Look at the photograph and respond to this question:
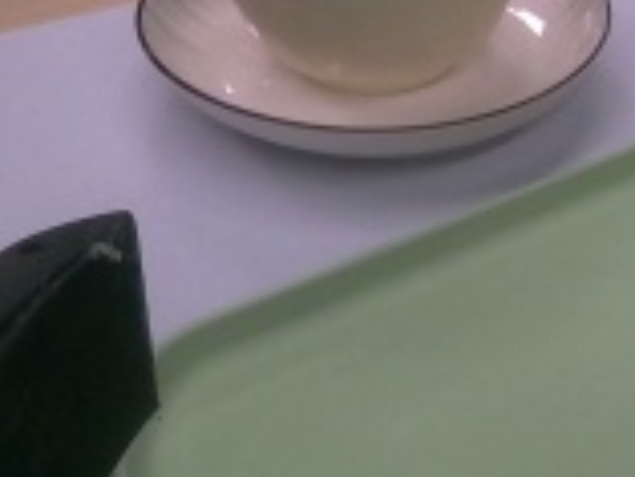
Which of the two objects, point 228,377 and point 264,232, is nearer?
point 228,377

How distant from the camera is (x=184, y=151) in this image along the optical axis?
0.327 m

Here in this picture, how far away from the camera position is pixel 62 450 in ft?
0.263

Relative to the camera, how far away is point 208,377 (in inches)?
9.59

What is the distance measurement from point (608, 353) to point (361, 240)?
8.8 centimetres

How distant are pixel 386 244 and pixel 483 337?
1.56 inches

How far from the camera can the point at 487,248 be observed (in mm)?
268

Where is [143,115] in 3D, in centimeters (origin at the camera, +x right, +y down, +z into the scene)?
(-6.4, -4.7, 34.6)

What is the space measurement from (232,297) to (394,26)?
10.2cm

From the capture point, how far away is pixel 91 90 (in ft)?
1.183

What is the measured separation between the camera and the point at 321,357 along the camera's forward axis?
0.804 ft

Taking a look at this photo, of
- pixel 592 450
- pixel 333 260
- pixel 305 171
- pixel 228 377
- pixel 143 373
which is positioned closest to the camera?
pixel 143 373

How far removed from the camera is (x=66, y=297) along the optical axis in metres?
0.080

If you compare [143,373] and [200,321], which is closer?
[143,373]

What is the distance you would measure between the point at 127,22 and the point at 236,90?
88 millimetres

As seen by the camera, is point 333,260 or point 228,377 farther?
point 333,260

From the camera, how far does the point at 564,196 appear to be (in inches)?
10.89

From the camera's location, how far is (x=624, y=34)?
1.202 feet

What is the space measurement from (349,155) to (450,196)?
0.037 metres

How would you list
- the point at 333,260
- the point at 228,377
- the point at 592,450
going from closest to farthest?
the point at 592,450 → the point at 228,377 → the point at 333,260

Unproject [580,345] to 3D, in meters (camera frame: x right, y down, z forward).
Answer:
(0.073, 0.030, 0.239)

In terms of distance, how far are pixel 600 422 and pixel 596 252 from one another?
0.063 meters

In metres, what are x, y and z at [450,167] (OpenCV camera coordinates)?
(0.048, -0.025, 0.308)
